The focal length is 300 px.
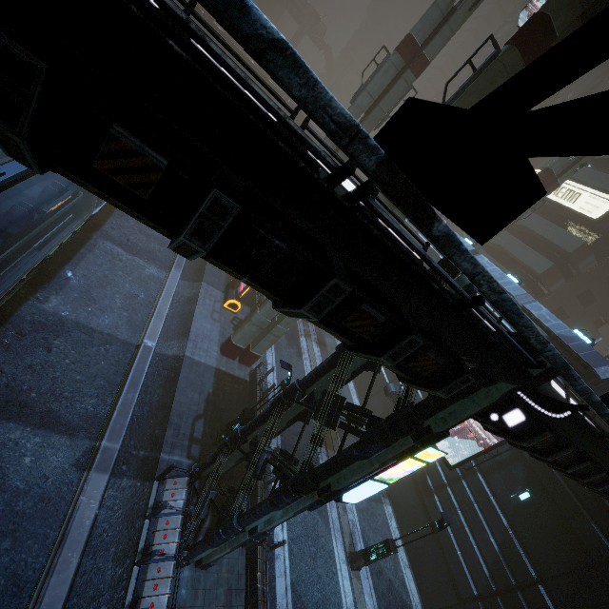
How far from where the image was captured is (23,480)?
952 cm

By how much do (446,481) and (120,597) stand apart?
626 inches

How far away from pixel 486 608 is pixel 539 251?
1254 inches

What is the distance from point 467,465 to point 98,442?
58.6 feet

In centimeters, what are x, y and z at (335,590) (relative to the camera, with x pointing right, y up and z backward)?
(131, -1209, -1288)

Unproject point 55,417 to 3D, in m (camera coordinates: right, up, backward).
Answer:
(-9.11, -4.13, -11.15)

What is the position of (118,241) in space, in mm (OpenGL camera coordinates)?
(-11951, 4065, -19562)

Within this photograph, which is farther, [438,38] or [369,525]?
[438,38]

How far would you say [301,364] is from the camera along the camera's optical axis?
73.8ft

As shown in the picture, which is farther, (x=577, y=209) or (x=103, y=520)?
(x=577, y=209)

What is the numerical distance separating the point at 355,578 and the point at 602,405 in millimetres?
15416

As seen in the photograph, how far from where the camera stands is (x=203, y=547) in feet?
29.5

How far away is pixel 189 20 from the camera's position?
1696 millimetres

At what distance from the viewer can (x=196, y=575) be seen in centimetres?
999

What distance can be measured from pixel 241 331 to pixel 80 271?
8.97 meters

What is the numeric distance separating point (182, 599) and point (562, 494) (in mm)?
15704

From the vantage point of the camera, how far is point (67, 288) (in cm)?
1488

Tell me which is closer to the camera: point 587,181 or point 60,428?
point 60,428

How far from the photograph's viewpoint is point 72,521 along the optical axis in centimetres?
911

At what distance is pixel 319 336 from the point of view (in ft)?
90.6

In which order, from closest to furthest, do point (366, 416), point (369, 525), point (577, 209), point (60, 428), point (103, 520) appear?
point (366, 416)
point (103, 520)
point (60, 428)
point (369, 525)
point (577, 209)

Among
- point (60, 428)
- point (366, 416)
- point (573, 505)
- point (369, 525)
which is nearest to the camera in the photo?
point (366, 416)

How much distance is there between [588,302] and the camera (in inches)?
1330
